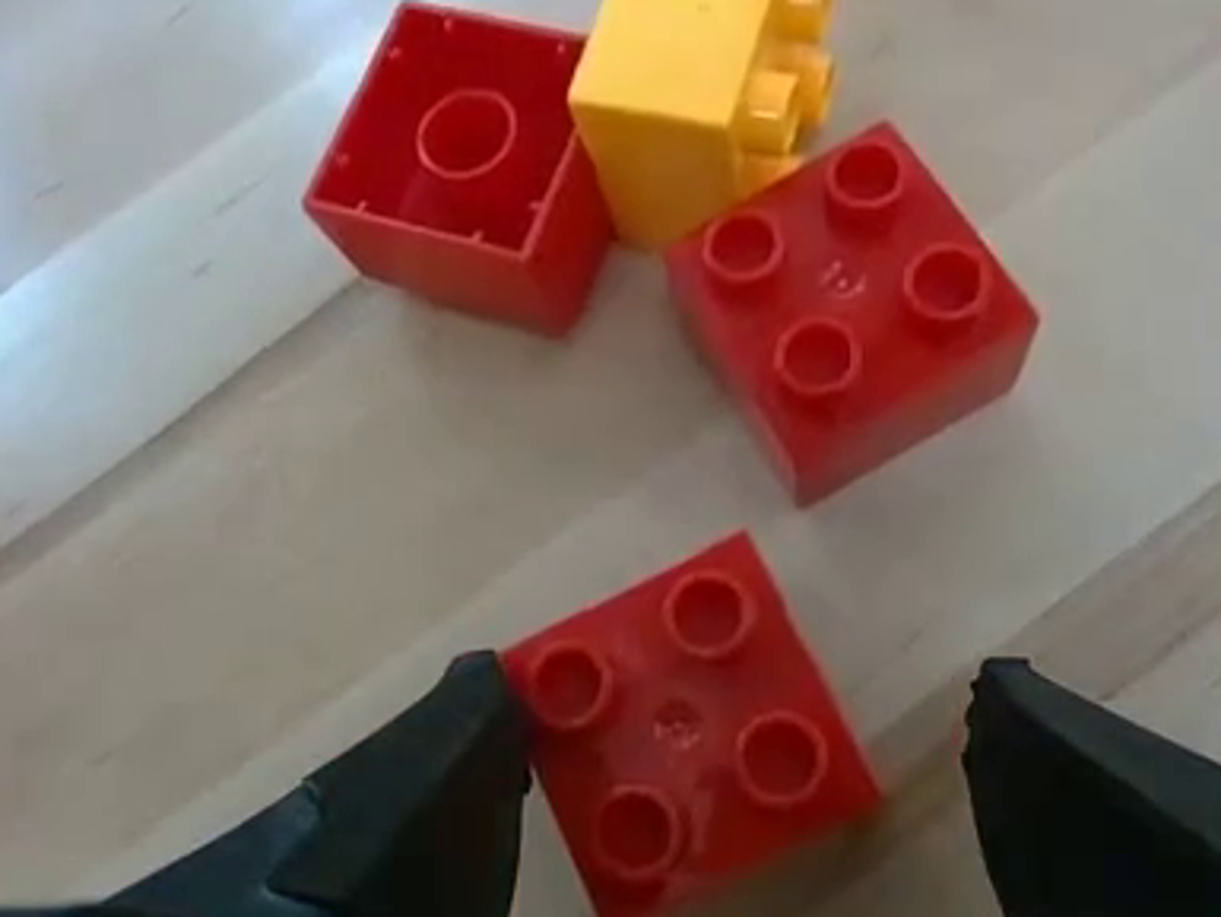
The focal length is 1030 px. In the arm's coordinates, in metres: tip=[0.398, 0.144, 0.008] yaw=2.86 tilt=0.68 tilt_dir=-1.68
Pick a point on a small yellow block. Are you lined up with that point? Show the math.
Small yellow block: at (699, 87)
Spot straight below the gripper: (751, 699)
Offset right in the picture ≈ -0.003 m
Offset up in the picture ≈ 0.064 m
Picture right, in the arm's axes = (cos(yaw), sin(yaw)) = (cos(2.86), sin(2.86)) = (-0.961, 0.278)
Picture up, in the arm's axes = (-sin(yaw), cos(yaw)) = (-0.278, -0.961)
Move = offset right × picture right + offset up × picture up = -0.003 × (-0.961, 0.278) + 0.064 × (-0.278, -0.961) = (-0.015, -0.062) m
New position = tip + move = (0.398, 0.144) + (-0.015, -0.062) = (0.383, 0.082) m
Distance to move = √((-0.015)² + (-0.062)²) = 0.064 m
Lined up (within 0.02 m)? 0.064 ≥ 0.02, so no
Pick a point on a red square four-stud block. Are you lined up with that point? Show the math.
Red square four-stud block: at (848, 293)
Spot straight below the gripper: (751, 699)
Offset right in the picture ≈ 0.013 m
Offset up in the picture ≈ 0.045 m
Picture right, in the arm's axes = (cos(yaw), sin(yaw)) = (cos(2.86), sin(2.86)) = (-0.961, 0.278)
Picture up, in the arm's axes = (-sin(yaw), cos(yaw)) = (-0.278, -0.961)
Move = offset right × picture right + offset up × picture up = 0.013 × (-0.961, 0.278) + 0.045 × (-0.278, -0.961) = (-0.025, -0.040) m
New position = tip + move = (0.398, 0.144) + (-0.025, -0.040) = (0.373, 0.104) m
Distance to move = √((-0.025)² + (-0.040)²) = 0.047 m
Lined up (within 0.02 m)? 0.047 ≥ 0.02, so no
